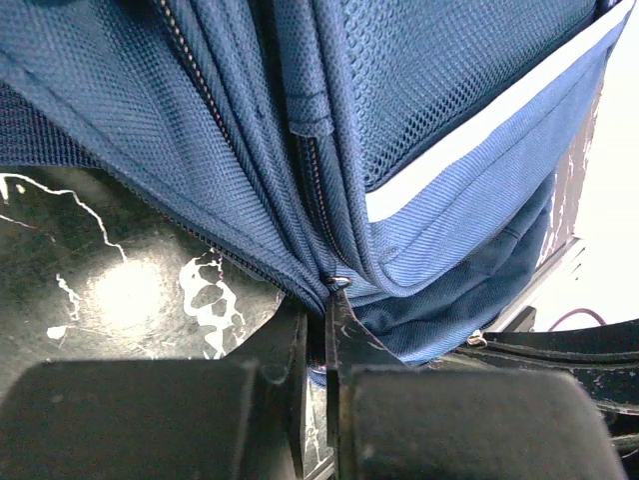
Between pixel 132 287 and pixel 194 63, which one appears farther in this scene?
pixel 132 287

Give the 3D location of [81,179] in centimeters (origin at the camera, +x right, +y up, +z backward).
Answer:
(-8.7, 2.3, -14.0)

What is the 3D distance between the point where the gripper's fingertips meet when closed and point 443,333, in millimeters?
68

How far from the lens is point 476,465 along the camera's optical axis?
0.096 ft

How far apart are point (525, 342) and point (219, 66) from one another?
0.187 metres

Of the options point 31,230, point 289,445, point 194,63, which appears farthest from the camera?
point 31,230

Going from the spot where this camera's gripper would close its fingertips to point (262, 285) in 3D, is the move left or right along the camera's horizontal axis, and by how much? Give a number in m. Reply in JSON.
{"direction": "left", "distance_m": 0.030}

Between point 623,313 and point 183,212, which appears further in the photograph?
point 623,313

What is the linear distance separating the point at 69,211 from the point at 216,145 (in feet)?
0.271

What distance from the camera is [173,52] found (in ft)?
0.275

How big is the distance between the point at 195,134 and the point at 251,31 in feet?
0.084

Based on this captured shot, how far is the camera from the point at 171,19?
7.8 centimetres

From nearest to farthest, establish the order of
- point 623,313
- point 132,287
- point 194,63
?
point 194,63
point 132,287
point 623,313

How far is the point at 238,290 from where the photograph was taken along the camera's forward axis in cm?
20.0

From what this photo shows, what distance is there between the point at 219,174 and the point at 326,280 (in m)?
0.051

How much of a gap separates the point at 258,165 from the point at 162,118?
0.079ft

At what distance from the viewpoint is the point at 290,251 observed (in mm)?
115

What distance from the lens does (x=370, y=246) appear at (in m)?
0.118

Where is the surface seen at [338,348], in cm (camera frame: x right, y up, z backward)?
(0.4, -2.3, -8.5)

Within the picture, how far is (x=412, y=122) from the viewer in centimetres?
11.6

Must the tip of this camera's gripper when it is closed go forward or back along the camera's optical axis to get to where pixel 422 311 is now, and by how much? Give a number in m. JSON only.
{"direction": "forward", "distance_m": 0.033}

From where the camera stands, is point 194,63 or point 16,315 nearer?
point 194,63

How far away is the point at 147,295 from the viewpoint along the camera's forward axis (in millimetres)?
168

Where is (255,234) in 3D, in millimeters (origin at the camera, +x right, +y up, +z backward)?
(-18, 2, -104)

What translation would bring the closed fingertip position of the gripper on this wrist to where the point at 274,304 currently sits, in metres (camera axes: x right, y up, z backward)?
(-0.025, -0.015, -0.070)

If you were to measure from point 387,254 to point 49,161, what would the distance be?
11.5 centimetres

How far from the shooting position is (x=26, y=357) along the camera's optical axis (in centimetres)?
14.3
